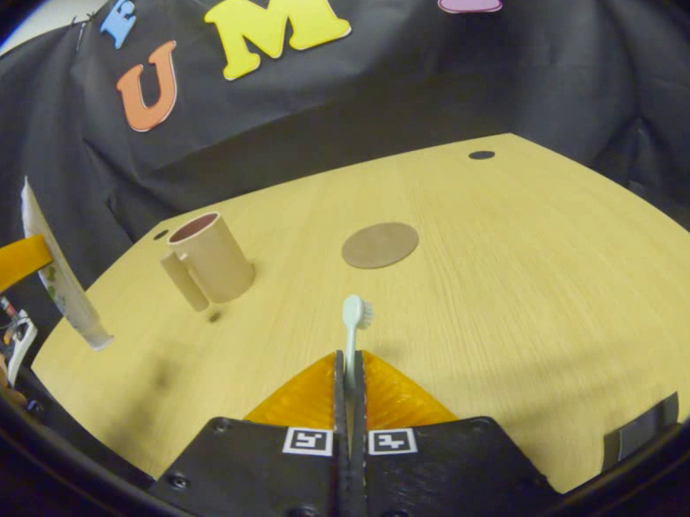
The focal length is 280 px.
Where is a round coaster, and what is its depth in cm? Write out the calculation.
Location: (379, 245)
Opposite edges: (341, 255), (417, 236)
Size in pixels = √((417 - 341)² + (255 - 236)²) = 78 px
Actual size ≈ 9.5 cm
Depth = focal length × actual size / size in pixels = 280 × 9.5 / 78 = 34.1 cm
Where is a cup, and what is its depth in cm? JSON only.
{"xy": [212, 257], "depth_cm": 28.1}
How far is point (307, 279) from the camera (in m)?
0.314
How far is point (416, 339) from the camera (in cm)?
20.1
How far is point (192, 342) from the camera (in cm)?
25.5
